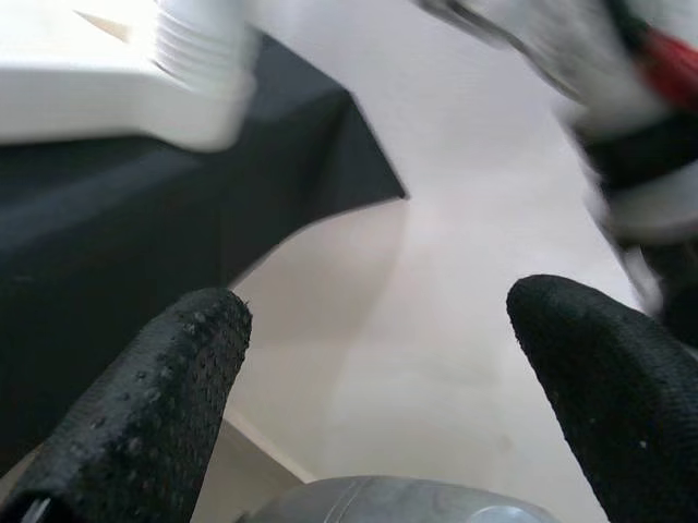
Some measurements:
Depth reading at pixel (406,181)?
477 mm
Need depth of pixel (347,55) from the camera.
432 mm
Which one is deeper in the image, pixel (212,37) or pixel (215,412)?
Pixel (212,37)
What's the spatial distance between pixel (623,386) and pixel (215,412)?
69 mm
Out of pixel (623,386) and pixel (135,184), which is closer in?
Pixel (623,386)
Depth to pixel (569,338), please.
81 mm
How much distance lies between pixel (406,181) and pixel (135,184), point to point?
305 mm
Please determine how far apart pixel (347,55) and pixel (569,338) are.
414 mm
